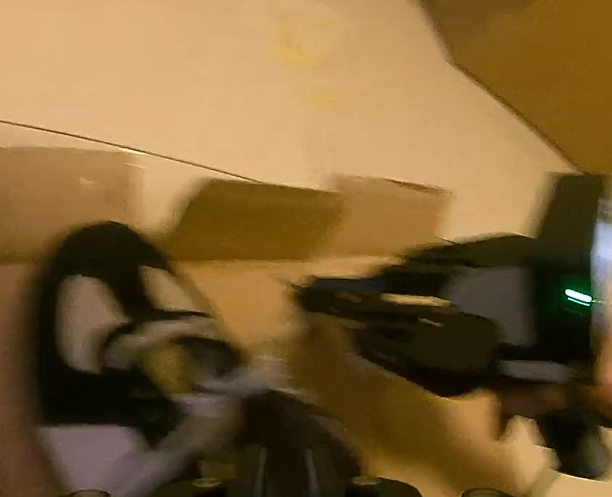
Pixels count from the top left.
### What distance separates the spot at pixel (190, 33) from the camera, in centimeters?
46.7

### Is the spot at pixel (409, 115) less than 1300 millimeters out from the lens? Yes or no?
yes

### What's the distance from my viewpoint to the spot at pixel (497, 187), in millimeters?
722

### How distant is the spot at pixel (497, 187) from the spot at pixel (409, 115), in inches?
6.7

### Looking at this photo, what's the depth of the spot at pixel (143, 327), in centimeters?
22.2

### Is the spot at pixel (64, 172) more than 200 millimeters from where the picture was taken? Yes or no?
yes

